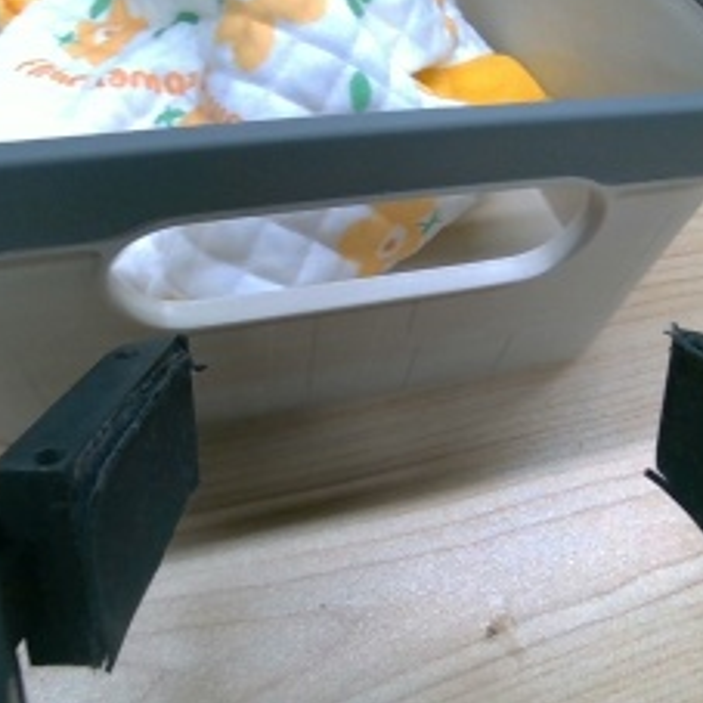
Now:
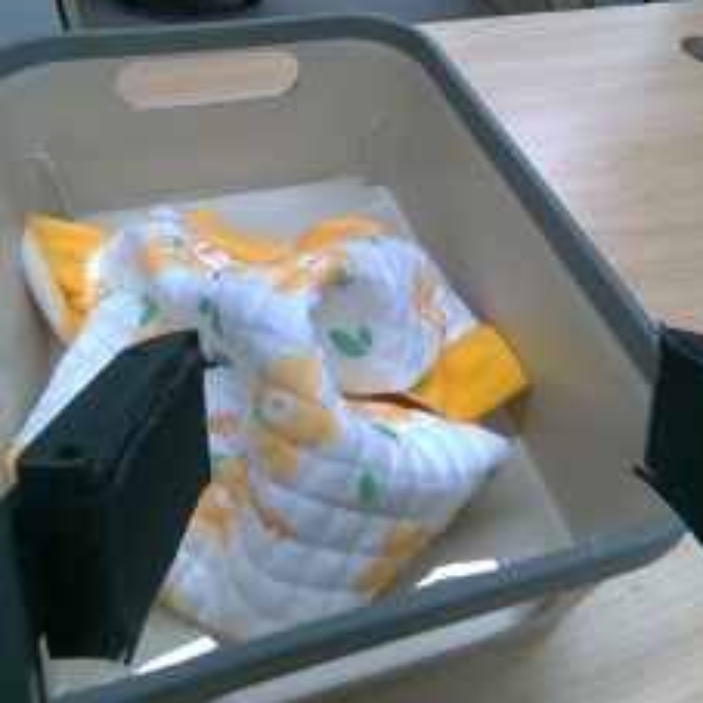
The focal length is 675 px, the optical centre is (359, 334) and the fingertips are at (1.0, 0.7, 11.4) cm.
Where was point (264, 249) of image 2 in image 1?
out of view
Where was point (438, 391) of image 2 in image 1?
[445, 92]
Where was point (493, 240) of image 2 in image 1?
out of view
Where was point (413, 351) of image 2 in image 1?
[421, 22]
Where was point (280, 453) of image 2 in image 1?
[249, 37]
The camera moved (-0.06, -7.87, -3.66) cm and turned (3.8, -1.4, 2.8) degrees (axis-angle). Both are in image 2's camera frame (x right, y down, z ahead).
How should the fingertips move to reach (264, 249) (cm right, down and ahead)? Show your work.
In image 1: out of view, so can't triangulate
Depth by eye ≈ 27.1 cm
Right of the camera = (x - centre x) × depth / focal length = (264 - 359) × 27.1 / 675 = -3.8 cm
Down from the camera = (y - centre y) × depth / focal length = (249 - 334) × 27.1 / 675 = -3.4 cm
From the fingertips = (right, down, depth) - fingertips = (-3.8, -3.4, 27.1) - (1.0, 0.7, 11.4) = (-4.8, -4.1, 15.7) cm
Between the fingers? no
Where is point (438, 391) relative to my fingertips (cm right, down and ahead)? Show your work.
In image 1: (445, 92)
Lens distortion: small
Without the rotation = (445, 92) rotated by (-3.8, 1.4, -2.8) degrees = (449, 137)
Parallax in y = 137 - 391 = -254 px
Pixels from centre = 137 - 334 = -197 px
Depth = (focal length × move down - pixels from centre × move ahead) / parallax = (675 × (-7.87) - (-197) × (-3.66)) / (-254) = (-5312.25 - 721.02) / (-254) = -6033.27 / (-254) = 23.8 cm
Right of the camera = (x - centre x) × depth / focal length = (438 - 359) × 23.8 / 675 = 2.8 cm
Down from the camera = (y - centre y) × depth / focal length = (391 - 334) × 23.8 / 675 = 2.0 cm
From the fingertips = (right, down, depth) - fingertips = (2.8, 2.0, 23.8) - (1.0, 0.7, 11.4) = (1.8, 1.3, 12.4) cm
Between the fingers? no
